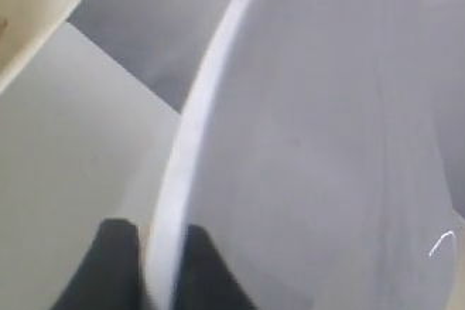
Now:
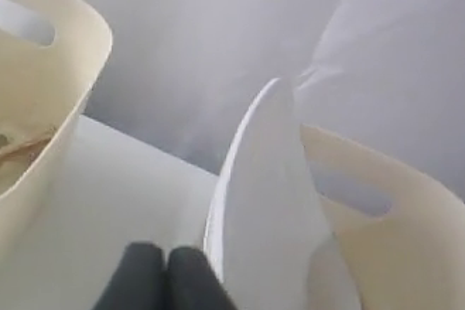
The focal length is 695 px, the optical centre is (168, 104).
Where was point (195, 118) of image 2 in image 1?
[182, 43]
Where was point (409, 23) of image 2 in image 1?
out of view
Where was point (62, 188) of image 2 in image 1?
out of view
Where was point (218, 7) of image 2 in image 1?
out of view
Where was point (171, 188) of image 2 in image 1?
[134, 129]
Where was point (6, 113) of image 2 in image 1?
out of view
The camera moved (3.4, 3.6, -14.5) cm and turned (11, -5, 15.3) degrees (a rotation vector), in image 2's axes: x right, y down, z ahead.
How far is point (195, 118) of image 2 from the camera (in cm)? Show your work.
Same point in image 1: (182, 43)
Lens distortion: small
Without the rotation = (182, 43) rotated by (-11, 5, -15.3) degrees = (244, 166)
Shift in x = 244 - 195 = 49 px
Pixels from centre = 244 - 168 = 76 px
Depth = (focal length * move right - pixels from centre * move ahead) / shift = (695 * 3.4 - 76 * (-14.5)) / 49 = (2363 - (-1102)) / 49 = 3465 / 49 = 70.7 cm
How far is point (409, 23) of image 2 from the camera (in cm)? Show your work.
Same point in image 1: out of view, so can't triangulate
Depth ≈ 59.5 cm
